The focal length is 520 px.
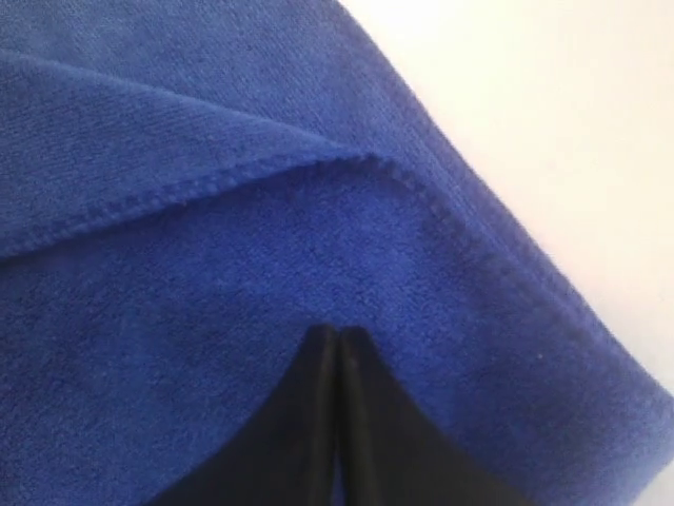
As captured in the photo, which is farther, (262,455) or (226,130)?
(226,130)

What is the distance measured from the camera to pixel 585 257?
12.1 cm

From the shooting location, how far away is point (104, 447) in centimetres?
11.2

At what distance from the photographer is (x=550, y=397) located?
0.111 metres

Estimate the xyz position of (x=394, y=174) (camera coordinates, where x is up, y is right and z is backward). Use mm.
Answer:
(12, 13, -115)

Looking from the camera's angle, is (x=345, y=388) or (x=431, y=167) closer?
(x=345, y=388)

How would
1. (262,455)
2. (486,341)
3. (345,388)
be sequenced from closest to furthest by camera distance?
(262,455) → (345,388) → (486,341)

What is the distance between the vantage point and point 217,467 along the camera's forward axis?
0.217 feet

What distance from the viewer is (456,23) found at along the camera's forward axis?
0.128 m

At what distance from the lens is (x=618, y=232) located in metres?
0.121

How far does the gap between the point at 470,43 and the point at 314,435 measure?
3.88 inches

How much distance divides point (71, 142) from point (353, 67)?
0.217 feet

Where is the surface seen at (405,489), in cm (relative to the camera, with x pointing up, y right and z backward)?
(-3.0, 0.8, -6.1)

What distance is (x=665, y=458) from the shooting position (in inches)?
4.30

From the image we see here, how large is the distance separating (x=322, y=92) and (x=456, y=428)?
7.9 centimetres

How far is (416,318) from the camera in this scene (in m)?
0.113

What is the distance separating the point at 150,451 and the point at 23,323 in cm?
4.0

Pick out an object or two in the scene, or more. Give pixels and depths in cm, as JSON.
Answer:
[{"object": "towel", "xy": [212, 265], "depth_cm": 11.6}]
